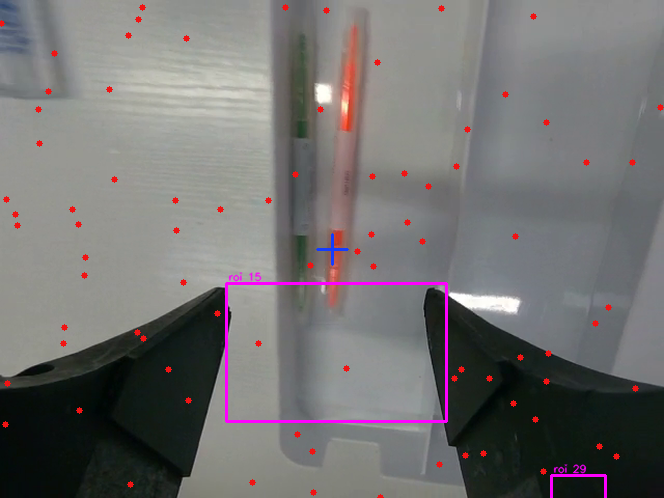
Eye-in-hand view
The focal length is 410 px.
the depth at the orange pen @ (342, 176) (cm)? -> 20.3 cm.
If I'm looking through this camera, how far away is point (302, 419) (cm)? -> 25.9 cm.
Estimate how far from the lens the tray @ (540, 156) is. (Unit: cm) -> 18.9 cm.
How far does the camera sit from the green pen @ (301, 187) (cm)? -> 20.5 cm.
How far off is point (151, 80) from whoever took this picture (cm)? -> 20.1 cm.
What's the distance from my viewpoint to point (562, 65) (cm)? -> 17.6 cm.
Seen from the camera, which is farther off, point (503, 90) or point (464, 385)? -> Point (503, 90).
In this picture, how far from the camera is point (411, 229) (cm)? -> 20.8 cm.
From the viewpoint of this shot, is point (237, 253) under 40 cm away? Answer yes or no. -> Yes.
